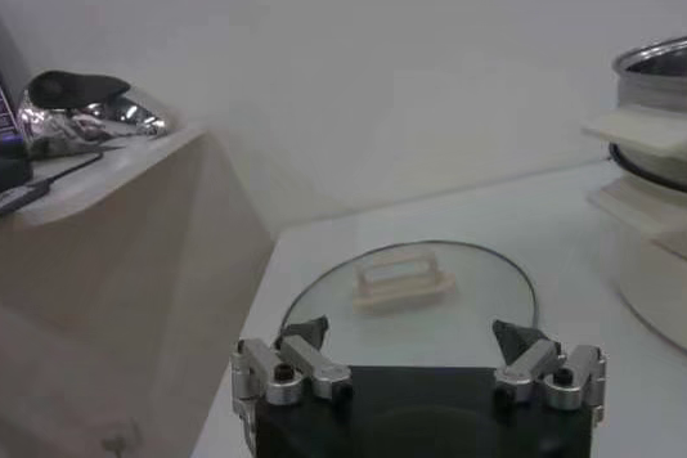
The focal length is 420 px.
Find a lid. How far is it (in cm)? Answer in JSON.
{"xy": [412, 300], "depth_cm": 48.1}
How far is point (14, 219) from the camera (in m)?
0.357
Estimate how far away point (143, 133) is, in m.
0.579
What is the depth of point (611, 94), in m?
0.681
